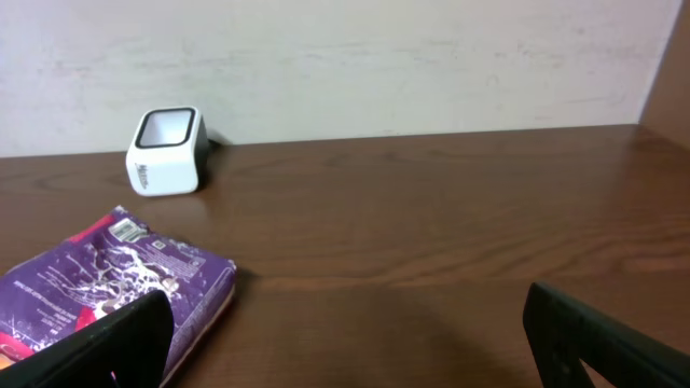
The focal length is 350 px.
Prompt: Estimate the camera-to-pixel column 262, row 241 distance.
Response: I'd say 38.2 centimeters.

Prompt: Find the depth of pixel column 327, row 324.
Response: Approximately 28.7 centimeters.

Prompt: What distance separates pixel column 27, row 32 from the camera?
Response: 50.6 centimeters from the camera.

